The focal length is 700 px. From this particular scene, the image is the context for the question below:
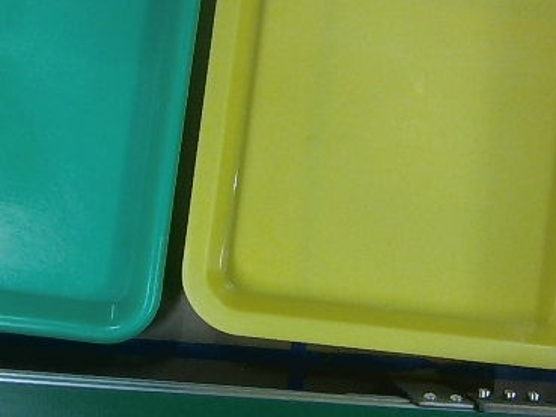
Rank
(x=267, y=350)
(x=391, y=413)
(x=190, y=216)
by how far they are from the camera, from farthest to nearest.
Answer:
(x=267, y=350) > (x=190, y=216) > (x=391, y=413)

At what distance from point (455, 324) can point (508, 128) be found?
0.430 ft

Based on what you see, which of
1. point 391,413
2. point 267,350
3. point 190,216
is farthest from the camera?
point 267,350

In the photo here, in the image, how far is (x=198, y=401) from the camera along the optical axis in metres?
0.366

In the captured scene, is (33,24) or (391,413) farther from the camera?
(33,24)

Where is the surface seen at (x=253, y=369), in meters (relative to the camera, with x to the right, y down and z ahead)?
(-0.015, 0.100, 0.433)

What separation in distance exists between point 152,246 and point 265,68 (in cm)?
13.0

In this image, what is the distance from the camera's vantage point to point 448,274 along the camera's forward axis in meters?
0.442

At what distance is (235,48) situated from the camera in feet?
1.364

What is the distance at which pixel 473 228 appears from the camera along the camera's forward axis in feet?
1.458

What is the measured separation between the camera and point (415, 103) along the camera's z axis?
44.5 centimetres

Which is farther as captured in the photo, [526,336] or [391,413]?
[526,336]

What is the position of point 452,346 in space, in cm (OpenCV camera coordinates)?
(10.5, 8.3, 41.3)

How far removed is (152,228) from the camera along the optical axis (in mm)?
412

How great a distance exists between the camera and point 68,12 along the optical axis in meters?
0.434

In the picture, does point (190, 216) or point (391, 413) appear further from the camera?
point (190, 216)

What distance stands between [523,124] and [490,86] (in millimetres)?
33

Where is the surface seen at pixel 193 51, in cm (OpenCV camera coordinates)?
(-5.0, -9.3, 42.1)

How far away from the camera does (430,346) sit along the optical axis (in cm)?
41.2

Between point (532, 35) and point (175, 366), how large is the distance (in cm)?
31.1

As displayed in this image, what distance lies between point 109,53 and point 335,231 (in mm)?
175

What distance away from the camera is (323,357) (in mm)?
436

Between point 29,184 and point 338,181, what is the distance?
0.613 ft
